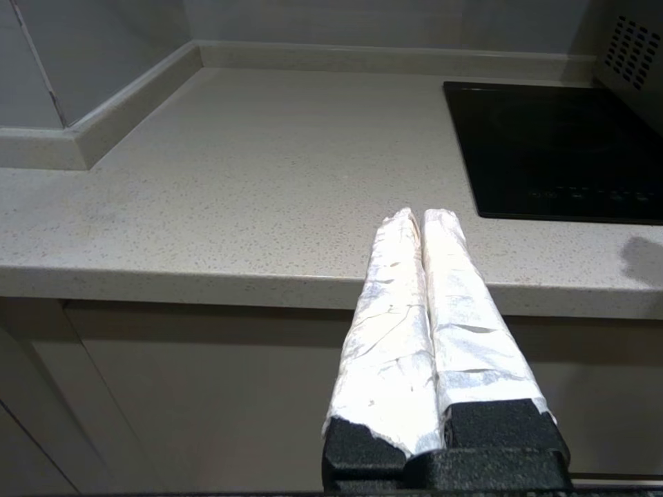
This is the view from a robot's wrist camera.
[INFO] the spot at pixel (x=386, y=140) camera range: 63.1 centimetres
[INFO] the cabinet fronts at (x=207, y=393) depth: 59.8 centimetres
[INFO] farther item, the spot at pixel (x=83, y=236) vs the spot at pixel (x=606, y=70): the spot at pixel (x=606, y=70)
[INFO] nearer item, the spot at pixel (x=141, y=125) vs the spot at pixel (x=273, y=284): the spot at pixel (x=273, y=284)
